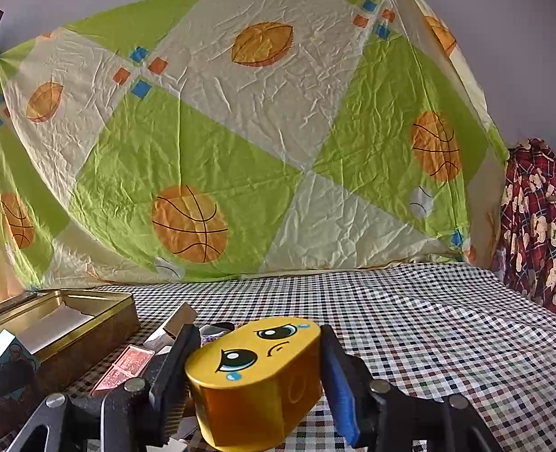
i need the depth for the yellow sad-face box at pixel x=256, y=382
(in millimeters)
72 millimetres

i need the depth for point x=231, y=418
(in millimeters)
70 millimetres

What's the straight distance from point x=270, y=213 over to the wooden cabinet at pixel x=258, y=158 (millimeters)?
This photo doesn't show any wooden cabinet.

